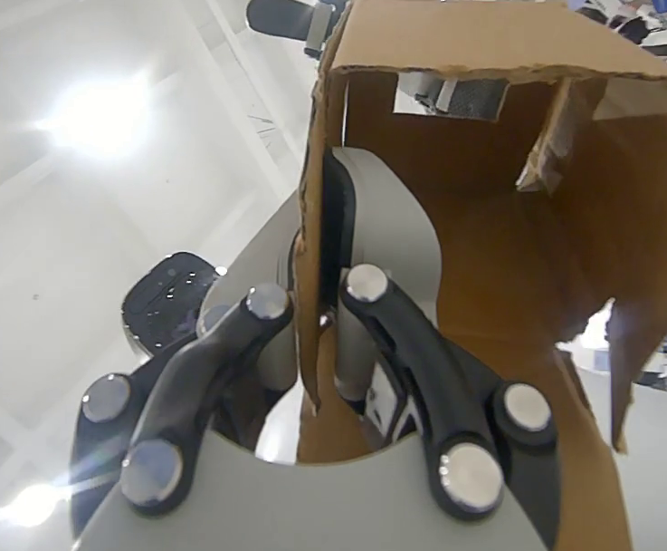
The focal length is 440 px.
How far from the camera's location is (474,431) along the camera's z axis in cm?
6.8

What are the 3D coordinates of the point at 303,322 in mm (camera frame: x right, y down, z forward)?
(-5, 10, 100)

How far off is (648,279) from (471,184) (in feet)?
0.308

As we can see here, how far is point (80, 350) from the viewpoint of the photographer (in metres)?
3.535

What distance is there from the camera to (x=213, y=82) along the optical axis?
418.9 cm

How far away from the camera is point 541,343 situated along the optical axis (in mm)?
169

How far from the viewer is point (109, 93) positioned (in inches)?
141.80

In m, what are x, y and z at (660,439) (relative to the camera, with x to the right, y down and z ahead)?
(0.282, 0.138, 0.411)

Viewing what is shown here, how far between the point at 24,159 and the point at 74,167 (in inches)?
15.27

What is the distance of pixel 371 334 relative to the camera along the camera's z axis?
85 mm

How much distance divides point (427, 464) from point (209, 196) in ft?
14.619

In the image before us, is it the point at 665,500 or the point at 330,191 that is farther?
the point at 665,500

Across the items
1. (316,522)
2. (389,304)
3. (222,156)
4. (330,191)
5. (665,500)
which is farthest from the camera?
(222,156)

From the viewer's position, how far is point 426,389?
0.072 metres

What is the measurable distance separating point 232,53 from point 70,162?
2.157 m

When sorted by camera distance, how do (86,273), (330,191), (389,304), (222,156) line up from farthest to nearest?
(222,156) → (86,273) → (330,191) → (389,304)

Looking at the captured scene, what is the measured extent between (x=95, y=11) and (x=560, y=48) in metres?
4.677

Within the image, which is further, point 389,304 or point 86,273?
point 86,273

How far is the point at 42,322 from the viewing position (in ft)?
10.977

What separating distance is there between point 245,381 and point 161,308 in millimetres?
572

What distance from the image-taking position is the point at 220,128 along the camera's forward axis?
430.2 centimetres

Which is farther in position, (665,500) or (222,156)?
(222,156)

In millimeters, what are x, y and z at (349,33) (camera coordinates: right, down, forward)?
(6, -58, 96)
